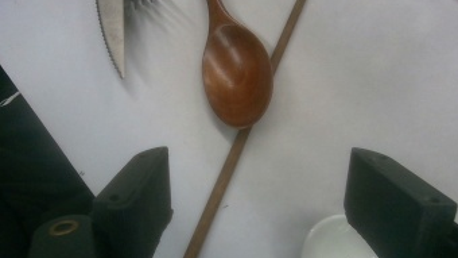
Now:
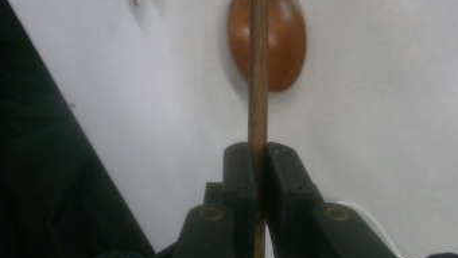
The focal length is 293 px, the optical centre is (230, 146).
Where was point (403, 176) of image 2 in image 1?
hidden
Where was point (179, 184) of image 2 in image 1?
[183, 227]
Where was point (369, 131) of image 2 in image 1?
[354, 143]
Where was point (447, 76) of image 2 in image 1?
[418, 75]
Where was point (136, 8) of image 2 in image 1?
[123, 81]
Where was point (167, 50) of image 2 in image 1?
[155, 110]
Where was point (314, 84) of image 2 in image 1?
[291, 110]
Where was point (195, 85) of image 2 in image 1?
[184, 134]
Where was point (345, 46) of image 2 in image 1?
[312, 71]
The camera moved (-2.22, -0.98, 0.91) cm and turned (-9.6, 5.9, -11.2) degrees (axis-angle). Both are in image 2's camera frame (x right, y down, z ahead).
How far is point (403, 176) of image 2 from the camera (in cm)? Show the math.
In image 1: hidden, so can't triangulate
Depth ≈ 16.3 cm
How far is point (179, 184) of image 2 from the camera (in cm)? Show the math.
In image 1: (183, 227)
Lens distortion: small
Corrected for the turn = (183, 227) rotated by (9.6, -5.9, 11.2) degrees = (143, 164)
Parallax in x = 143 − 179 = -36 px
Pixels from centre = 143 − 230 = -87 px
Depth = (focal length × move right − pixels from centre × move ahead) / parallax = (293 × (-2.22) − (-87) × 0.91) / (-36) = (-650.46 − (-79.17)) / (-36) = -571.29 / (-36) = 15.9 cm
